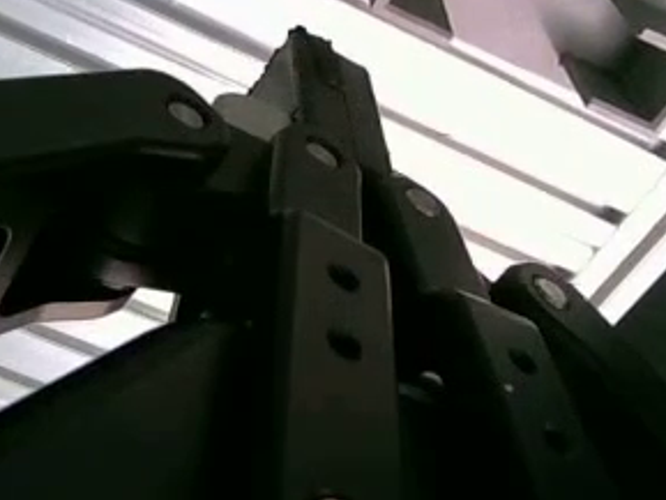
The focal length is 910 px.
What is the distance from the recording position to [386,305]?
95 mm

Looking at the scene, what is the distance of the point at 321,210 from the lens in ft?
0.351

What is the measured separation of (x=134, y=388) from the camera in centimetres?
7.8

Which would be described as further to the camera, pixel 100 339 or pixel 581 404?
pixel 100 339

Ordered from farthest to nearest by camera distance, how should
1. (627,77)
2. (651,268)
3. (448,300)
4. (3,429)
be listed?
(651,268), (627,77), (448,300), (3,429)

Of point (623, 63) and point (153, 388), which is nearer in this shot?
point (153, 388)

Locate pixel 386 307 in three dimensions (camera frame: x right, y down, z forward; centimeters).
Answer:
(0.5, 0.6, 9.5)

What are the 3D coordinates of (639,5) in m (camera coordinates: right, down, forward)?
(0.119, -0.096, 0.359)

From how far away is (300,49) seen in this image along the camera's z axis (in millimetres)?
151

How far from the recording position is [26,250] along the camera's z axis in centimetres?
10.1

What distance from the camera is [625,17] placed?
13.73 inches

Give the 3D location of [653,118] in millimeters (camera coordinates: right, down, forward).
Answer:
(123, -51, 361)

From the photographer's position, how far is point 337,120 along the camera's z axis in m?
0.133

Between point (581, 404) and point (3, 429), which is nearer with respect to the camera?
point (3, 429)

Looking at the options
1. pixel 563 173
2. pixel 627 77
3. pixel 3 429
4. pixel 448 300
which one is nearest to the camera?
pixel 3 429

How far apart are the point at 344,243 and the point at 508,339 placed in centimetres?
2.0

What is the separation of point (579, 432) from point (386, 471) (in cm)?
2.6

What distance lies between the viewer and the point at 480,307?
10.4 cm

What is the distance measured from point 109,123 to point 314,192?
2.6cm

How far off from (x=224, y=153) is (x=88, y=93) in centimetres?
1.9

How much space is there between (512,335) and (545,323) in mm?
16

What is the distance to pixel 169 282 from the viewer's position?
11.2 centimetres
